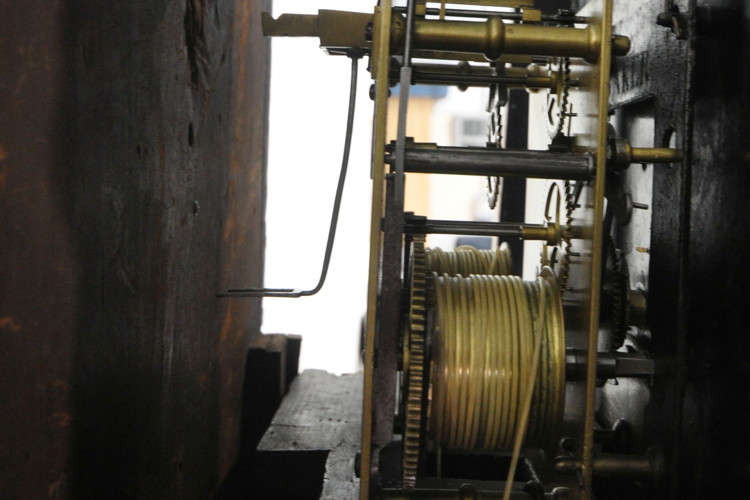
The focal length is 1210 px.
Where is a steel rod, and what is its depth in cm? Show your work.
Pixel: (495, 162)
Endpoints: (387, 157), (593, 167)
Size in the image = √((593 − 387)² + (167 − 157)²) = 206 px
Real size ≈ 5.8 cm
Distance = focal length × real size / size in the image = 1210 × 5.8 / 206 = 34.1 cm
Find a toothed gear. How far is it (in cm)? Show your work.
Pixel: (415, 363)
Endpoints: (410, 484), (418, 237)
Size in the image = √((418 − 410)² + (484 − 237)²) = 247 px
Real size ≈ 6.8 cm
Distance = focal length × real size / size in the image = 1210 × 6.8 / 247 = 33.3 cm
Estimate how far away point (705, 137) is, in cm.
35.1
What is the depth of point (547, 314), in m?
0.345
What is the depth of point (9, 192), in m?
0.274
